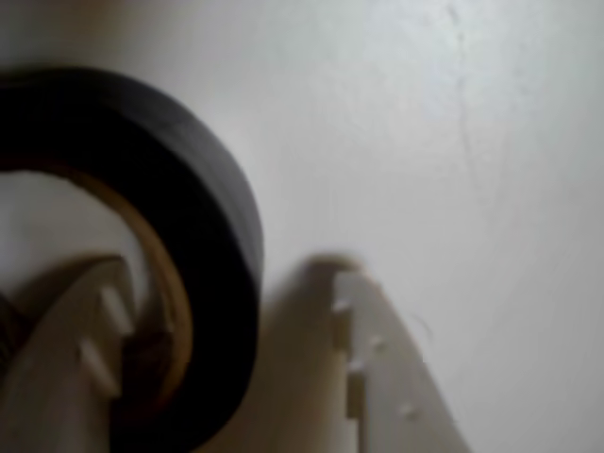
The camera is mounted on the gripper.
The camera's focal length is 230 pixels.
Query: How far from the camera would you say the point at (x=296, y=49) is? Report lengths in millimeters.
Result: ~100 mm
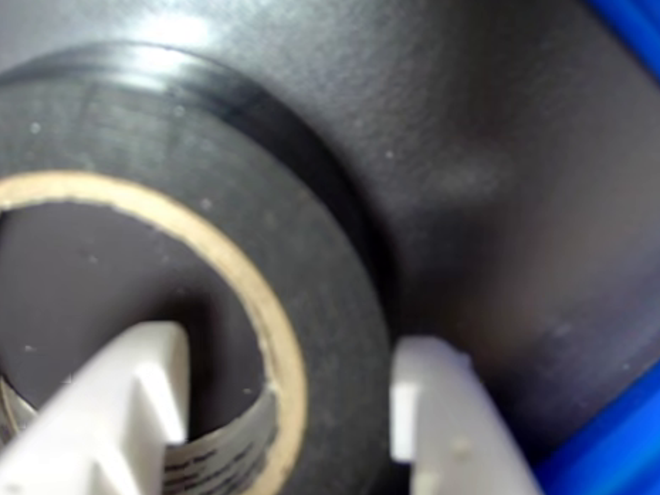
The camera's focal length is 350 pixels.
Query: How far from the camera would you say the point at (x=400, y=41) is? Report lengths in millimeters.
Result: ~116 mm
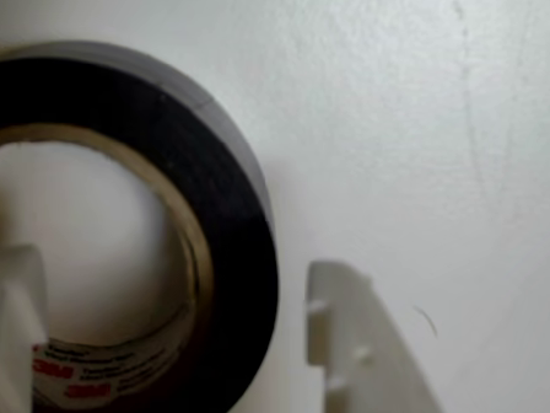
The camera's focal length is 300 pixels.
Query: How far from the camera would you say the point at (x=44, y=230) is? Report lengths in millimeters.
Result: ~125 mm
